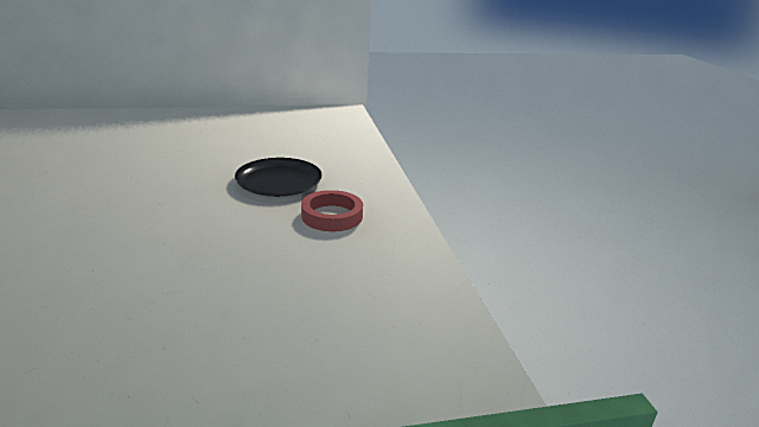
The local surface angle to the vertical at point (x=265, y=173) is 89 degrees.
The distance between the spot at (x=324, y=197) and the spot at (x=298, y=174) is 13.1 centimetres.
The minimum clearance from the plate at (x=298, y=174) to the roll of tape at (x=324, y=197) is 3.1 centimetres.
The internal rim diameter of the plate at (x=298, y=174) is 15.5 centimetres.
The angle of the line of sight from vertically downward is 62 degrees.
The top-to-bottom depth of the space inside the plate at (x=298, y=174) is 1.4 centimetres.
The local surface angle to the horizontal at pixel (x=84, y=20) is 90 degrees.
